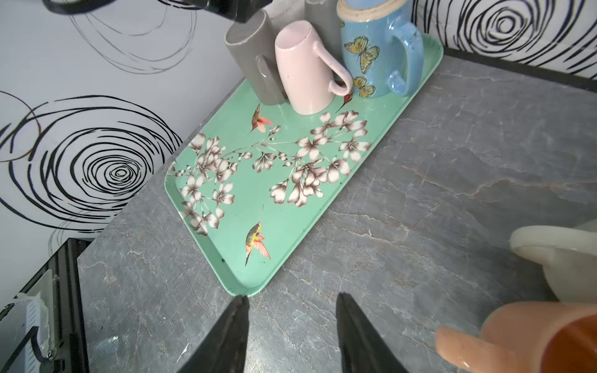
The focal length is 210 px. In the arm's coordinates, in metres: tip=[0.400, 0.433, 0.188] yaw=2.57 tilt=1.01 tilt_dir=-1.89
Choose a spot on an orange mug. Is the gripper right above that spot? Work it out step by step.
Orange mug: pixel (529, 336)
Where the gripper would land: (345, 304)
Error right in the picture ≈ 0.125 m
Error up in the picture ≈ -0.017 m
Picture right, in the arm's axes = (cos(yaw), sin(yaw)) = (cos(2.57), sin(2.57)) = (-0.841, 0.541)
Picture up, in the arm's axes = (-sin(yaw), cos(yaw)) = (-0.541, -0.841)
Move = error right × picture right + error up × picture up = 0.125 × (-0.841, 0.541) + (-0.017) × (-0.541, -0.841) = (-0.096, 0.082) m
New position = tip + move = (0.400, 0.433) + (-0.096, 0.082) = (0.304, 0.515) m
Distance to move = √((-0.096)² + 0.082²) = 0.126 m
Lined up (within 0.02 m)? 0.126 ≥ 0.02, so no
